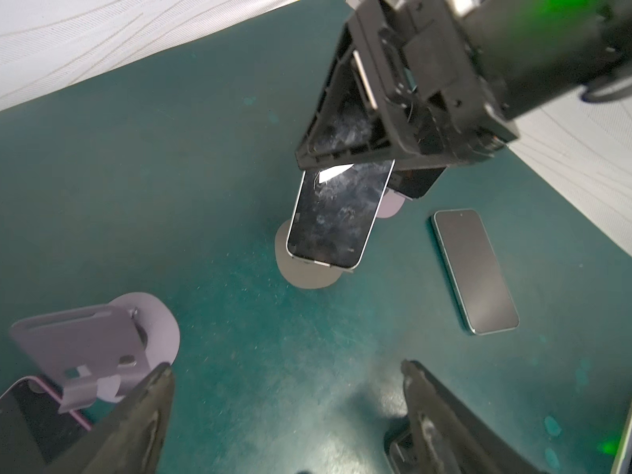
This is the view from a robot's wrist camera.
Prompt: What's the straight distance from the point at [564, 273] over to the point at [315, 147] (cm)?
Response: 41.9 cm.

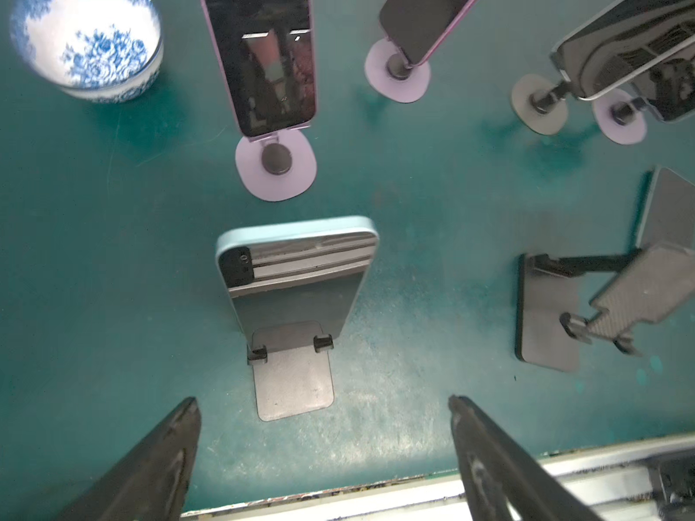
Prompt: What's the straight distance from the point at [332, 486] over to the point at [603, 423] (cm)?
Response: 29.9 cm.

